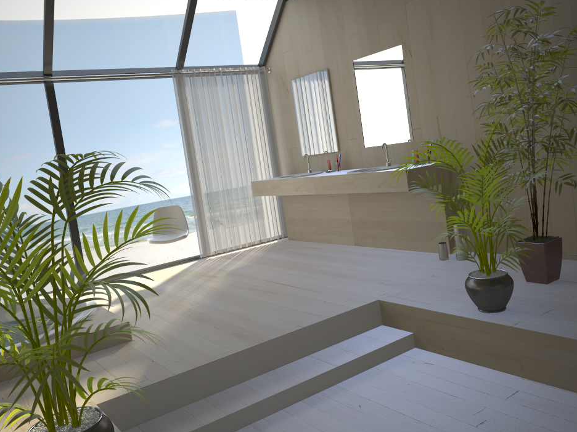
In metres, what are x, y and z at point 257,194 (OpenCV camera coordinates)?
(-0.35, -0.24, 6.21)

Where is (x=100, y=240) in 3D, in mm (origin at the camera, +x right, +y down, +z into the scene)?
(-5303, 681, 15411)

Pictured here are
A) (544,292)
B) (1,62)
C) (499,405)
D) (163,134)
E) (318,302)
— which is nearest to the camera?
(499,405)

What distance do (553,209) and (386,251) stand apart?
1.59 metres

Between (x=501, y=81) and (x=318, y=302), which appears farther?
(x=318, y=302)

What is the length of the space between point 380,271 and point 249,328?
1408mm

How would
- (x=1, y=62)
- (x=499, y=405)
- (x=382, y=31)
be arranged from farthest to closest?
(x=1, y=62) > (x=382, y=31) > (x=499, y=405)

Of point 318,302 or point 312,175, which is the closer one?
point 318,302

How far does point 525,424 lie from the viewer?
240 cm

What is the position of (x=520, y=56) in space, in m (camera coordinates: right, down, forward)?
(1.36, -0.93, 3.16)

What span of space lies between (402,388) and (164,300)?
88.8 inches

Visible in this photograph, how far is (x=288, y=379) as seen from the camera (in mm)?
2990

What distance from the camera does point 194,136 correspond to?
19.7 ft

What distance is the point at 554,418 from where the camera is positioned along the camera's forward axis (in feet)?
7.90

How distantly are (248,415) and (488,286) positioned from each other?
1.43 meters

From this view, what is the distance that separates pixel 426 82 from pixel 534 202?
161 centimetres

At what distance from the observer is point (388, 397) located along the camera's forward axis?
111 inches

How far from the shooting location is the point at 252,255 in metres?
5.93

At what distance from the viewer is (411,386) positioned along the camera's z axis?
2.90 m

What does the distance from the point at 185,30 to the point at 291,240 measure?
2.65 meters

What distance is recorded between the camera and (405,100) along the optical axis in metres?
4.87

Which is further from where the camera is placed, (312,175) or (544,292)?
(312,175)

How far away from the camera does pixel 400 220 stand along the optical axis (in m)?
5.01
